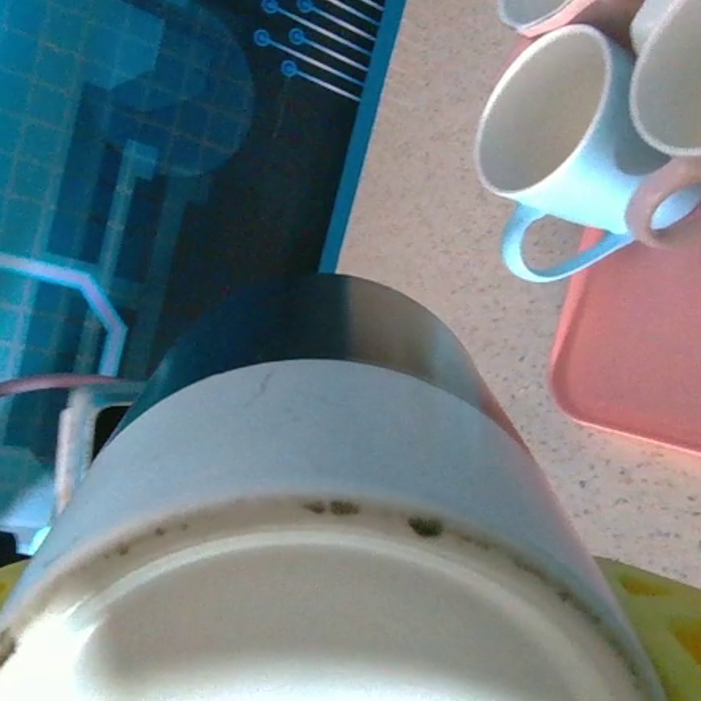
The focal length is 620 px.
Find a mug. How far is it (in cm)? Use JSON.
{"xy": [574, 154], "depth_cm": 27.4}
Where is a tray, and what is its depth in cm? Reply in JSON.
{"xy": [679, 352], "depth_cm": 32.0}
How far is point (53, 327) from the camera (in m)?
0.640
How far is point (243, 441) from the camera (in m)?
0.064
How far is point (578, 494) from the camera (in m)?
0.361
